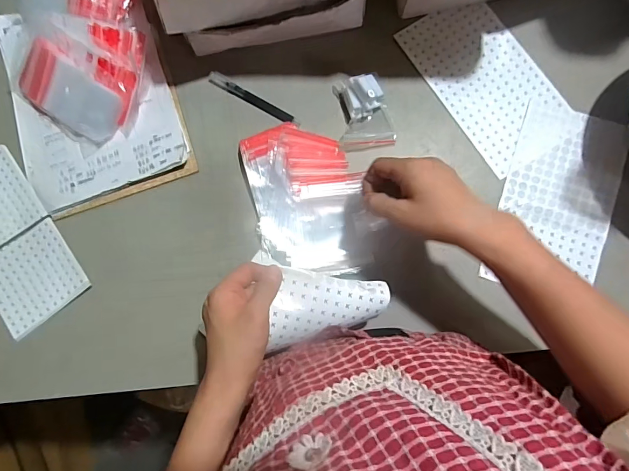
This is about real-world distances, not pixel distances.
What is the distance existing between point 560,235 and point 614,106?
6.83 inches

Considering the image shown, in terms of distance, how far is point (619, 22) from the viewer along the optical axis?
1.727 ft

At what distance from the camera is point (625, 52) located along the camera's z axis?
508mm

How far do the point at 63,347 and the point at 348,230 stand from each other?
0.40m

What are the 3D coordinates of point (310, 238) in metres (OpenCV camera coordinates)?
(-0.005, 0.004, 0.476)

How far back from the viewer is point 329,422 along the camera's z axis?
25.0 centimetres

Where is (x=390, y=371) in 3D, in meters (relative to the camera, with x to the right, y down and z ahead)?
(0.051, 0.093, 0.268)

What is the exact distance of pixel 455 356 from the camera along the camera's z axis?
0.947 feet

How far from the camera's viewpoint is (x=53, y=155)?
49.8 cm

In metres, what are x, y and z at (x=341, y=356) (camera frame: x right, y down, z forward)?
(0.020, 0.094, 0.304)

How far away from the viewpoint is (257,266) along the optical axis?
400mm

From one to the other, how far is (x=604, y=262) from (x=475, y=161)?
0.19 meters

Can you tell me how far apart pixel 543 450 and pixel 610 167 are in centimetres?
42.5

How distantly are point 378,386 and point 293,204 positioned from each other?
0.26 meters

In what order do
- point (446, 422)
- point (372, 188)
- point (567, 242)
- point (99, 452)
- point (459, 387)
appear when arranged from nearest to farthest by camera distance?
point (446, 422) < point (459, 387) < point (372, 188) < point (567, 242) < point (99, 452)

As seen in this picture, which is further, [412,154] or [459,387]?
[412,154]

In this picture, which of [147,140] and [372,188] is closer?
[372,188]

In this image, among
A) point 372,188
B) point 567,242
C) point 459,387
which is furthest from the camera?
point 567,242

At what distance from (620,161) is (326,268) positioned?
1.241ft

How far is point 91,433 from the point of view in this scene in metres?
1.25

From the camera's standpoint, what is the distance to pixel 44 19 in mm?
485

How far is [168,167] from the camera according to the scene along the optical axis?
0.49m
